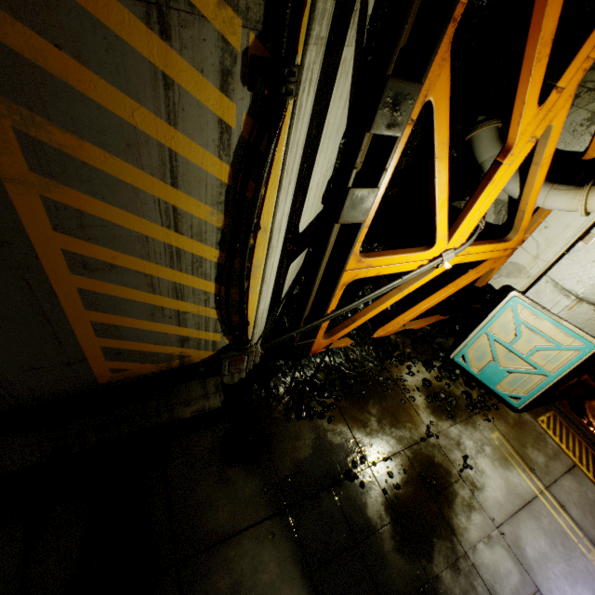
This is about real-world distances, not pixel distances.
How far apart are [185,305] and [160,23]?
101 inches

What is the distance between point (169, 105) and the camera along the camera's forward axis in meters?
2.16

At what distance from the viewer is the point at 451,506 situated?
15.7 ft

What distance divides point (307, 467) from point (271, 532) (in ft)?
3.21

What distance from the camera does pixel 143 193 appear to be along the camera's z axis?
8.25 feet

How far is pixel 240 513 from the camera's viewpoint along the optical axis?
412 centimetres

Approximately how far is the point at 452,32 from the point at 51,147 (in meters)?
3.39

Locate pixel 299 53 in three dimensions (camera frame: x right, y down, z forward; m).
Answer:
(0.02, -1.85, 2.26)

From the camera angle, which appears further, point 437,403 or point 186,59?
point 437,403

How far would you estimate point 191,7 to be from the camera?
73.0 inches

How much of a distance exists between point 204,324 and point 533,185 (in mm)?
5734

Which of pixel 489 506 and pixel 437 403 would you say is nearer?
pixel 489 506

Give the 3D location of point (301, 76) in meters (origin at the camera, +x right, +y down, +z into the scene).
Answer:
(0.03, -1.75, 2.36)

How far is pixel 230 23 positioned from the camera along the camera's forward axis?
6.49ft

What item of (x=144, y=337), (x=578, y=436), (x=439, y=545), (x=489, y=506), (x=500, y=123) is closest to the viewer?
(x=144, y=337)

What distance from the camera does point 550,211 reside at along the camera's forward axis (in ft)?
19.3

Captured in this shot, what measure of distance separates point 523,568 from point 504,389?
2999mm

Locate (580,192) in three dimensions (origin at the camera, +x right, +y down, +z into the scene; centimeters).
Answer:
(464, -171, 487)

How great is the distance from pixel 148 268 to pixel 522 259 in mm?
7294

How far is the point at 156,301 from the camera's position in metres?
3.40

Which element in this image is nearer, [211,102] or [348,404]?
[211,102]

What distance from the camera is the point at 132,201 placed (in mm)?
2521

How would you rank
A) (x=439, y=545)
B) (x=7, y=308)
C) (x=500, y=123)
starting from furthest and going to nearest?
(x=500, y=123)
(x=439, y=545)
(x=7, y=308)
